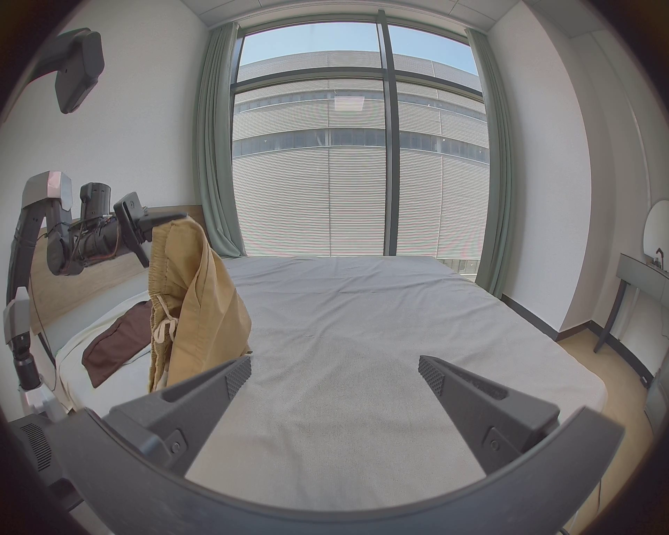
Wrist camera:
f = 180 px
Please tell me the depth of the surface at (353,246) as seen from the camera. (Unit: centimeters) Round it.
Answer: 157
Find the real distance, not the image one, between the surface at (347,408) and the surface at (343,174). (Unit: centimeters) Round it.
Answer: 153
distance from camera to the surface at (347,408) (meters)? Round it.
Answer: 0.30
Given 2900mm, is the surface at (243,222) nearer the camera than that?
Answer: Yes
